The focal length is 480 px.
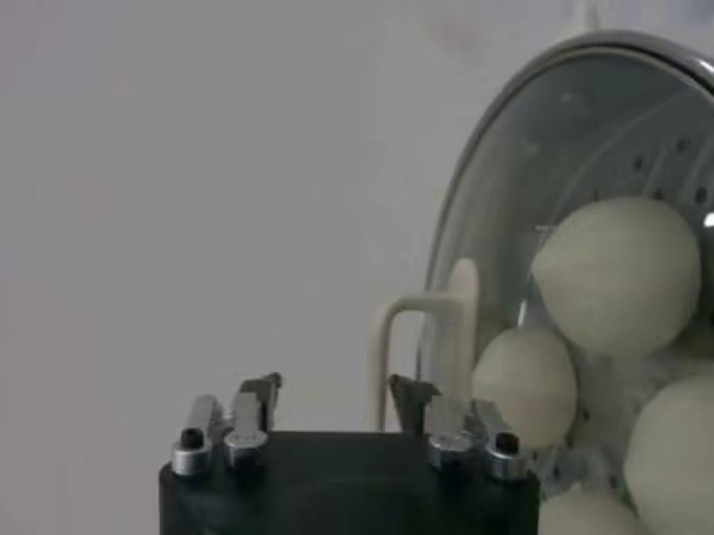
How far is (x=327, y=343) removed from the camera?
546mm

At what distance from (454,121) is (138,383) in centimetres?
46.3

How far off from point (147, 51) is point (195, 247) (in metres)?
0.216

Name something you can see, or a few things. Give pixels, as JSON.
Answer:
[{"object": "cover", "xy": [608, 133]}]

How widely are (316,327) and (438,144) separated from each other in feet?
0.811

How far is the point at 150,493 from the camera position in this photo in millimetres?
518

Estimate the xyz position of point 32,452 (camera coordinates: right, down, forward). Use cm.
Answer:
(-37.1, 21.2, 51.3)

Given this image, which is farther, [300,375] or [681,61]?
[300,375]

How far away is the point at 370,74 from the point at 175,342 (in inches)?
14.62

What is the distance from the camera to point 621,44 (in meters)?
0.206

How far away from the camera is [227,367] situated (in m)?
0.536

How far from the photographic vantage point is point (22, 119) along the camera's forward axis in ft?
1.562

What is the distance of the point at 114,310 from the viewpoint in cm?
52.7

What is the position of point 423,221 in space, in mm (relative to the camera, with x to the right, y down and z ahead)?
(75, -52, 554)

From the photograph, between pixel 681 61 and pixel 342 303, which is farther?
pixel 342 303

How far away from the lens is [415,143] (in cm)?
53.9

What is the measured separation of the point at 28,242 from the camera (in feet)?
1.638
